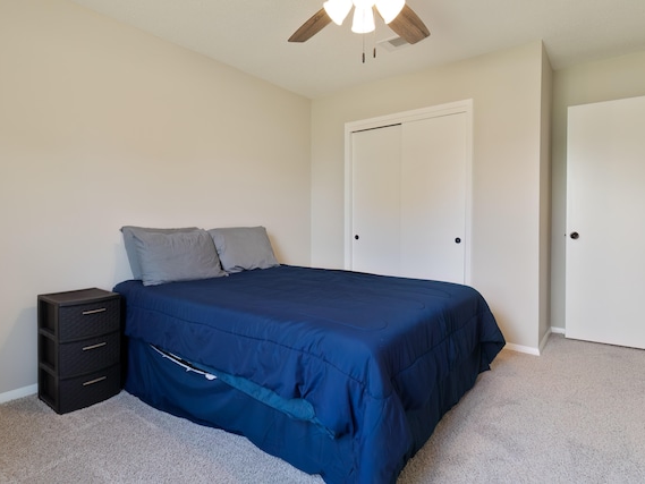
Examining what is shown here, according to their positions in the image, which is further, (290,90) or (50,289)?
(290,90)

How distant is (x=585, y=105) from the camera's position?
130 inches

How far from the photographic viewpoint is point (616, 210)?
10.6 ft

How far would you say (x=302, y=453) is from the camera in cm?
160

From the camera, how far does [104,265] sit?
8.45 ft

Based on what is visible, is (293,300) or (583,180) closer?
(293,300)

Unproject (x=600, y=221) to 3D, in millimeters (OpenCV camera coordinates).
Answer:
(2379, -175, 3291)

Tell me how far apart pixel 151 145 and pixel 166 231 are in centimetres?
67

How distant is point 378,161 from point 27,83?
114 inches

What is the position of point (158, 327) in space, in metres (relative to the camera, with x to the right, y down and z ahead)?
(-0.94, 0.49, 2.15)

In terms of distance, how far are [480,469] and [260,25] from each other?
2.97m

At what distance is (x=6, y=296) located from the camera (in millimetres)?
2162

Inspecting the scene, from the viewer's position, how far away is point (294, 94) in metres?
4.16

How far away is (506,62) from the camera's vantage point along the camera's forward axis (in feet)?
10.2

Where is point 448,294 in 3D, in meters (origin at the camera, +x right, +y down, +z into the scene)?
(0.73, 0.30, 2.21)

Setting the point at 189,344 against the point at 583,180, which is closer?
the point at 189,344

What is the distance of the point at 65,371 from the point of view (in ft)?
6.80

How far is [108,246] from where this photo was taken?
259 centimetres

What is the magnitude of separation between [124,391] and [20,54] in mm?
2108

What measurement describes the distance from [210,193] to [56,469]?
2.19 m

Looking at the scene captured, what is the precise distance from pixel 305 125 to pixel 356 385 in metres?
3.52

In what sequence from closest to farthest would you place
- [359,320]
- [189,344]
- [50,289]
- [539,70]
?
[359,320] < [189,344] < [50,289] < [539,70]

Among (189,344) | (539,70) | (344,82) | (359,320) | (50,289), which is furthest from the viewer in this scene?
(344,82)
